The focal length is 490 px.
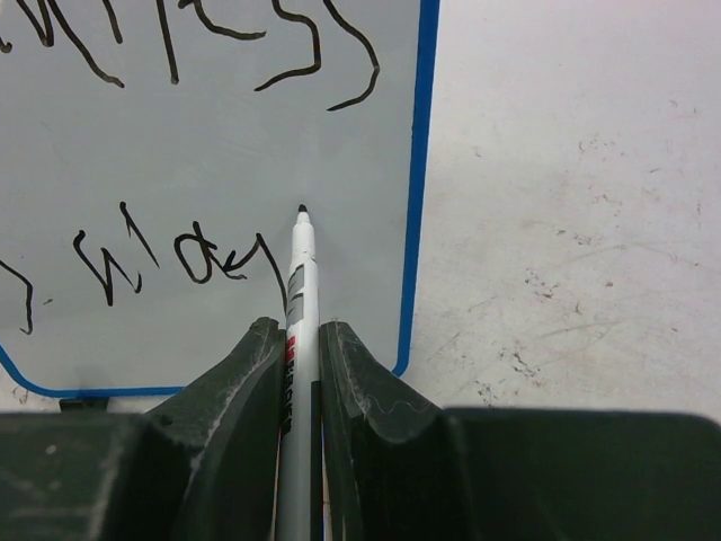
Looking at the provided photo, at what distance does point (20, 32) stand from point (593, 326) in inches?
12.42

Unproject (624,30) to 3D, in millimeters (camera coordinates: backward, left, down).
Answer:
(-476, -244, -223)

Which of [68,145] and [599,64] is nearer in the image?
[68,145]

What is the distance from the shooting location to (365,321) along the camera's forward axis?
22.9 cm

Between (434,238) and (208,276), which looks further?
(434,238)

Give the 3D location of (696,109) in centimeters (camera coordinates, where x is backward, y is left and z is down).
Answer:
(-41.7, -26.8, -12.9)

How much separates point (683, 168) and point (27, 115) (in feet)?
1.364

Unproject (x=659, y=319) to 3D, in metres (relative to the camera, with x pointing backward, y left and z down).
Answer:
(-0.311, -0.179, 0.029)

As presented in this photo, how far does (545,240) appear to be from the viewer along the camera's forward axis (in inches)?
13.44

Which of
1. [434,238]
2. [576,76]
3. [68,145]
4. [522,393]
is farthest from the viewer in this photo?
[576,76]

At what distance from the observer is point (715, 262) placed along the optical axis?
335 mm

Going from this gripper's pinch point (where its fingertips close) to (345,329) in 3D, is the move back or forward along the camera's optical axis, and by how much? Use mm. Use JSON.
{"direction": "back", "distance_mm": 20}

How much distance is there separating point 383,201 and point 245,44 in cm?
7.4

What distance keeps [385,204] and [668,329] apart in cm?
21.8

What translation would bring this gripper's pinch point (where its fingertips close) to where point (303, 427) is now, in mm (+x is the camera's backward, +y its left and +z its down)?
(39, -5, 17)

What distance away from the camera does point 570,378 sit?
28.9 cm

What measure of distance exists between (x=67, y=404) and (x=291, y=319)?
0.177 meters

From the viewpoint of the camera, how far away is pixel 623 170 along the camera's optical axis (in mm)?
378

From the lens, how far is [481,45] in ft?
1.516

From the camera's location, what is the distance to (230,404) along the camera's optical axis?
3.09 inches

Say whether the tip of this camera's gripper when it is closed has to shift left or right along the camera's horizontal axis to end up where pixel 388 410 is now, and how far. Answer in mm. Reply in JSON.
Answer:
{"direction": "right", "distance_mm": 22}

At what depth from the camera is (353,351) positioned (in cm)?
11.1

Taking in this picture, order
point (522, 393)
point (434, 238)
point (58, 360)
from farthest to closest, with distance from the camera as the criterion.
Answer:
point (434, 238) > point (522, 393) > point (58, 360)

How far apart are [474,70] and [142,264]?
355 millimetres

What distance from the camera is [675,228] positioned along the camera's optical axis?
1.148 ft

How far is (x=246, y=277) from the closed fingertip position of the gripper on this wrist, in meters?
0.070

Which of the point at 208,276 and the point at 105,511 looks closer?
the point at 105,511
